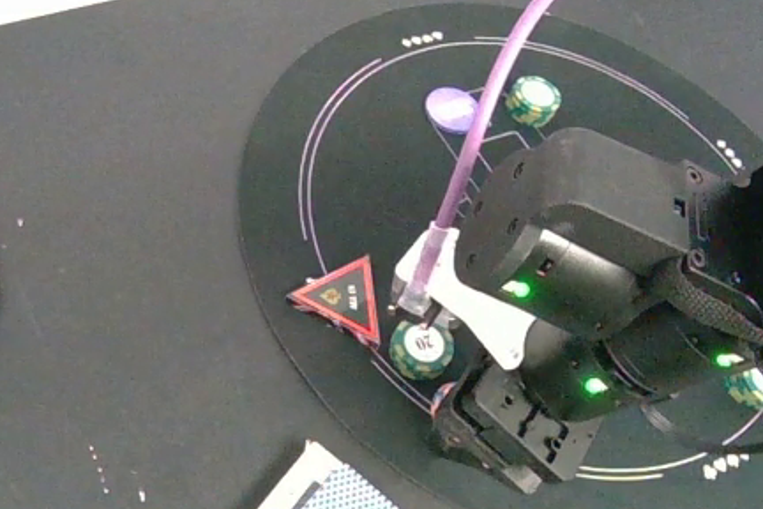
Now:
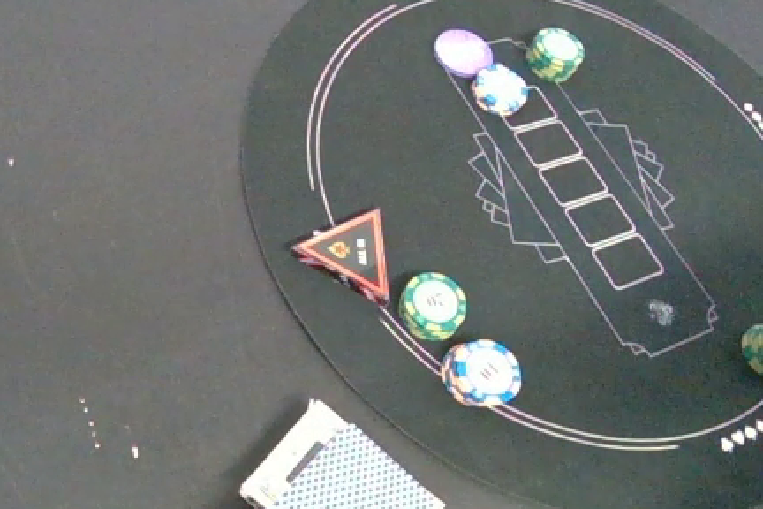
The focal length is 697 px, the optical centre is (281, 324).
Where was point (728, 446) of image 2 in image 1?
[711, 473]
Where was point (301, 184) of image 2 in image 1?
[293, 234]
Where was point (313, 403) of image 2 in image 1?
[309, 445]
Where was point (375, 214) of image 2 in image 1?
[364, 261]
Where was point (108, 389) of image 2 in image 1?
[115, 436]
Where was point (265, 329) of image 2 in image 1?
[263, 374]
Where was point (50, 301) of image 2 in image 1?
[59, 353]
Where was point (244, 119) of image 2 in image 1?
[239, 174]
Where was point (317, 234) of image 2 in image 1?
[310, 281]
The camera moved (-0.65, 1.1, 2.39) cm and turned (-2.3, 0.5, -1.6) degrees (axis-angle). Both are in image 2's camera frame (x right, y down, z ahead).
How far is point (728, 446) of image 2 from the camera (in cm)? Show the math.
Match in image 1: (711, 473)
Lens distortion: small
Without the rotation = (711, 473) rotated by (2.3, -0.5, 1.6) degrees = (695, 455)
Disparity in x = 695 - 728 = -33 px
Pixels from centre = 695 - 281 = 414 px
Depth = (focal length * move right - pixels from centre * move ahead) / disparity = (697 * (-0.65) - 414 * 2.39) / (-33) = (-453.05 - 989.46) / (-33) = -1442.51 / (-33) = 43.7 cm
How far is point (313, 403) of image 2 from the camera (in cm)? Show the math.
Match in image 1: (309, 445)
Lens distortion: small
Without the rotation = (309, 445) rotated by (2.3, -0.5, 1.6) degrees = (300, 417)
Disparity in y = 417 - 403 = 14 px
Pixels from centre = 417 - 324 = 93 px
Depth = (focal length * move down - pixels from centre * move ahead) / disparity = (697 * 1.1 - 93 * 2.39) / 14 = (766.7 - 222.27) / 14 = 544.43 / 14 = 38.9 cm
